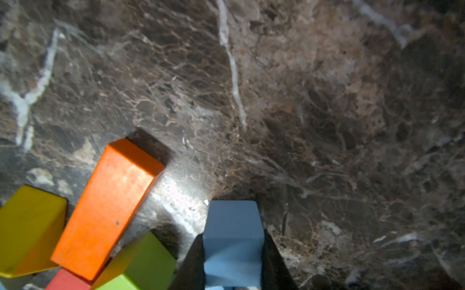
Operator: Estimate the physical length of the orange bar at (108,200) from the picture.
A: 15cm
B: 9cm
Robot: B
